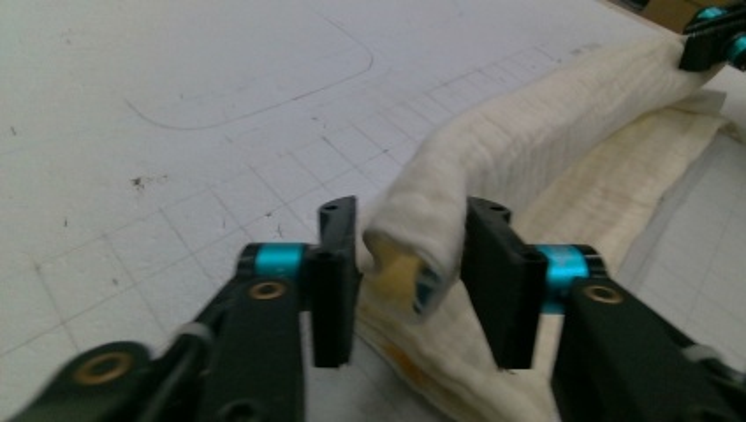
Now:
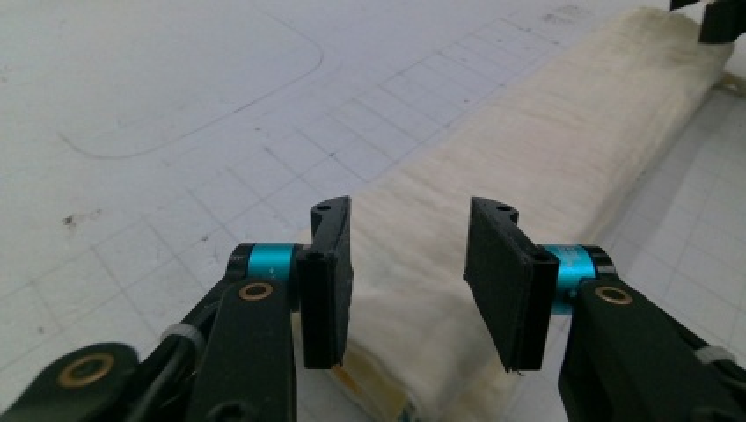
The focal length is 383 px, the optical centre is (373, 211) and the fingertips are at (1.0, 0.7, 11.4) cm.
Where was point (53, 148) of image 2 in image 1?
[119, 112]
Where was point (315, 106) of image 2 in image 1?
[368, 104]
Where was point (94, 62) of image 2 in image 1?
[154, 36]
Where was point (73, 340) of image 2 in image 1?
[145, 294]
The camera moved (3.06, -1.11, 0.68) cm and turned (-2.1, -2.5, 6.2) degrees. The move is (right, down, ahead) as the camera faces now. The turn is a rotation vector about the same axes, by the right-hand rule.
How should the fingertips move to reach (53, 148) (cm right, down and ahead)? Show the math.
Same point in image 1: (119, 112)
Lens distortion: small
With the camera's turn undone = (119, 112) rotated by (2.1, 2.5, -6.2) degrees = (131, 127)
Shift in x = 131 − 53 = 78 px
Pixels from centre = 131 − 373 = -242 px
Depth = (focal length × move right − pixels from centre × move ahead) ÷ shift = (383 × 3.06 − (-242) × 0.68) ÷ 78 = (1171.98 − (-164.56)) ÷ 78 = 1336.54 ÷ 78 = 17.1 cm
Right of the camera = (x − centre x) × depth ÷ focal length = (53 − 373) × 17.1 ÷ 383 = -14.3 cm
Down from the camera = (y − centre y) × depth ÷ focal length = (148 − 211) × 17.1 ÷ 383 = -2.8 cm
From the fingertips = (right, down, depth) − fingertips = (-14.3, -2.8, 17.1) − (1.0, 0.7, 11.4) = (-15.3, -3.5, 5.7) cm
Between the fingers? no
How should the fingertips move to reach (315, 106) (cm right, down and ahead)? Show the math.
Same point in image 1: (368, 104)
Lens distortion: small
With the camera's turn undone = (368, 104) rotated by (2.1, 2.5, -6.2) degrees = (372, 89)
Shift in x = 372 − 315 = 57 px
Pixels from centre = 372 − 373 = -1 px
Depth = (focal length × move right − pixels from centre × move ahead) ÷ shift = (383 × 3.06 − (-1) × 0.68) ÷ 57 = (1171.98 − (-0.68)) ÷ 57 = 1172.66 ÷ 57 = 20.6 cm
Right of the camera = (x − centre x) × depth ÷ focal length = (315 − 373) × 20.6 ÷ 383 = -3.1 cm
Down from the camera = (y − centre y) × depth ÷ focal length = (106 − 211) × 20.6 ÷ 383 = -5.6 cm
From the fingertips = (right, down, depth) − fingertips = (-3.1, -5.6, 20.6) − (1.0, 0.7, 11.4) = (-4.1, -6.3, 9.2) cm
Between the fingers? no
